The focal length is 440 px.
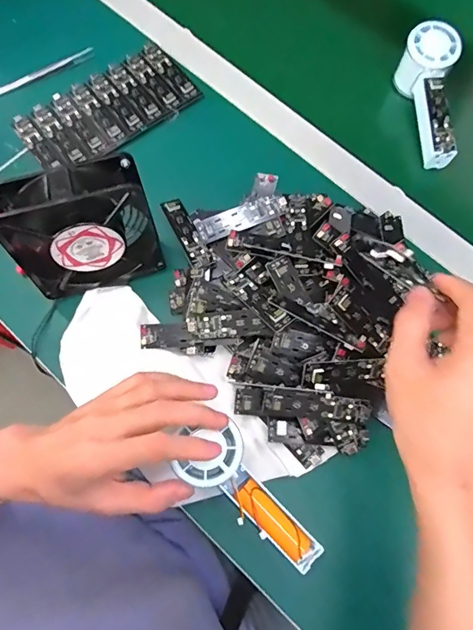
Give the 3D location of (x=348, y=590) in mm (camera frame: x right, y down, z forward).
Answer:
(94, 232, 366)

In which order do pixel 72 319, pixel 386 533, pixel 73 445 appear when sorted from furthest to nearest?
pixel 72 319 > pixel 386 533 > pixel 73 445

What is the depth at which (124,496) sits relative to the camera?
1.048 ft

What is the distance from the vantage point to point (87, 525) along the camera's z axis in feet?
1.482

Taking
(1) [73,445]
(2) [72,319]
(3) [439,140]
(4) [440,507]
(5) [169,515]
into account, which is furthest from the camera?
(5) [169,515]

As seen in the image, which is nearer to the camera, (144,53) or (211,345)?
(211,345)

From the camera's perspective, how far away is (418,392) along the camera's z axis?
0.918 feet

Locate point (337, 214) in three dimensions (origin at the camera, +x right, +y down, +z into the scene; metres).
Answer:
(0.104, -0.103, 0.451)

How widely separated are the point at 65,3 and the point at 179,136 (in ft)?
0.762

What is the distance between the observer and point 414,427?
0.915ft

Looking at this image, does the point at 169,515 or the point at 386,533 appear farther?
the point at 169,515

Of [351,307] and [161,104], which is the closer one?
[351,307]

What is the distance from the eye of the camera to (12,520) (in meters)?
0.420

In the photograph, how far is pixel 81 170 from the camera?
0.355m

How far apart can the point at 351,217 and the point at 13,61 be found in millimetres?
435

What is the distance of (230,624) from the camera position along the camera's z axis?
0.483 metres

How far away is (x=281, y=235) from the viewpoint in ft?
1.420

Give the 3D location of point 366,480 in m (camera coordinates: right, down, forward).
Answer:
(0.113, 0.144, 0.380)

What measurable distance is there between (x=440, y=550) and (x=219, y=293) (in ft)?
0.871

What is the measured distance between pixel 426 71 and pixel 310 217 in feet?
0.729

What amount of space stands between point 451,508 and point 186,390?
0.641ft

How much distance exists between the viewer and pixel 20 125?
50.0cm

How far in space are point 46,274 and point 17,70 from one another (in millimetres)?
283
